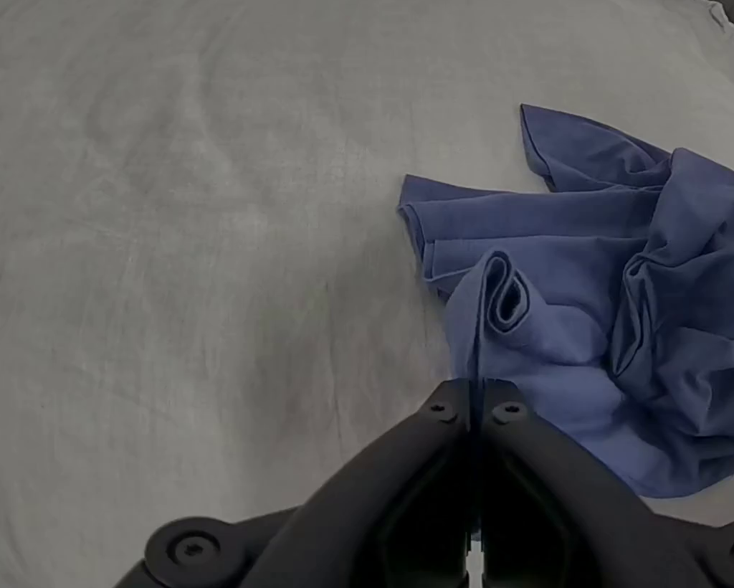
measured depth of pixel (x=160, y=6):
15 in
pixel (x=226, y=95) depth beyond pixel (x=310, y=461):
4 in
camera-to-pixel (x=149, y=164) distance:
11 in
depth of pixel (x=535, y=486):
3 in
